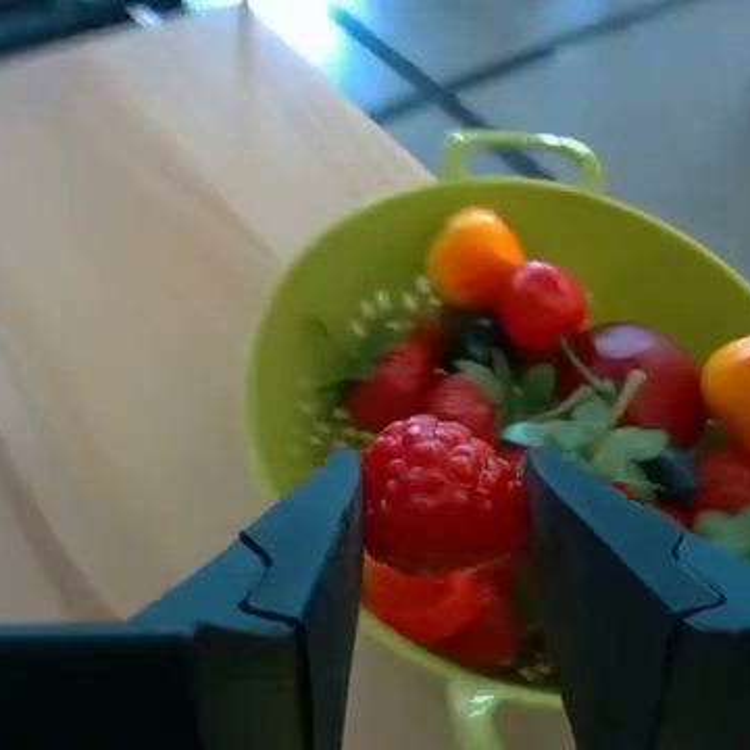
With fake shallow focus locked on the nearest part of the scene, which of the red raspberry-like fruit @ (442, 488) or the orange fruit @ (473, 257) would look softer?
the orange fruit
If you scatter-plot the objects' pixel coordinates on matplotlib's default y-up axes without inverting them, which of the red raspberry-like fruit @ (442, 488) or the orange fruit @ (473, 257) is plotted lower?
the orange fruit
